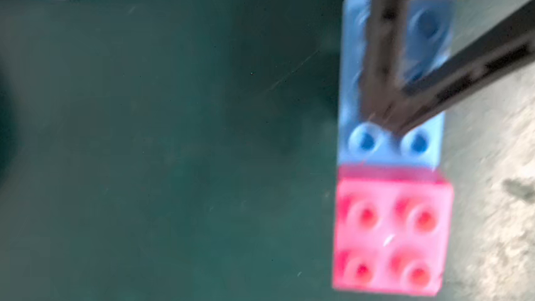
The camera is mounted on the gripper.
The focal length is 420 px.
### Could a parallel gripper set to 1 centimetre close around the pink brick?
nope

